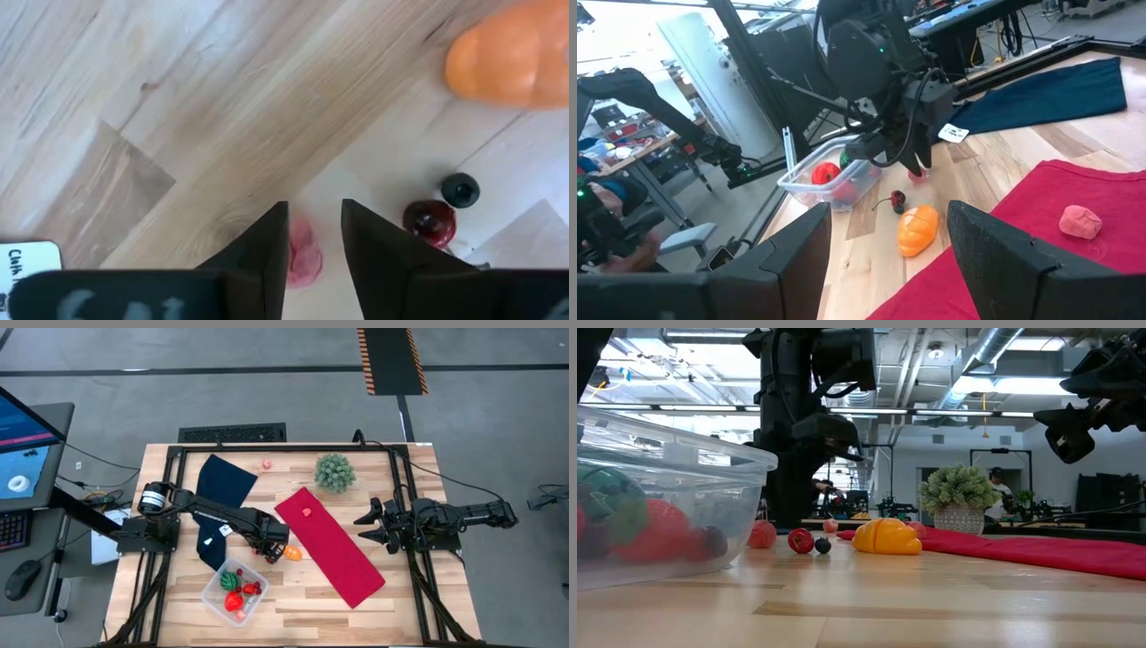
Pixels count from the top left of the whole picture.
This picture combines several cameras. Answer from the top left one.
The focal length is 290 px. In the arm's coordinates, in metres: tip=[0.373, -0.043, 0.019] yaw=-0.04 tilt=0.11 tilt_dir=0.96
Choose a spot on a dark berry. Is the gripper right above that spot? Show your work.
Dark berry: pixel (461, 189)
Where the gripper would land: (306, 186)
Gap right in the image: about 0.069 m
Gap up in the image: about 0.002 m
Image right, in the arm's axes = (cos(yaw), sin(yaw)) = (cos(-0.04), sin(-0.04)) = (0.999, -0.040)
Image up, in the arm's axes = (-sin(yaw), cos(yaw)) = (0.040, 0.999)
Move = gap right * image right + gap up * image up = 0.069 * (0.999, -0.040) + 0.002 * (0.040, 0.999) = (0.069, -0.001) m
Target = tip + move = (0.373, -0.043) + (0.069, -0.001) = (0.442, -0.044) m
Distance to move = sqrt(0.069^2 + (-0.001)^2) = 0.069 m
Lined up (within 0.02 m)? 0.069 >= 0.02, so no
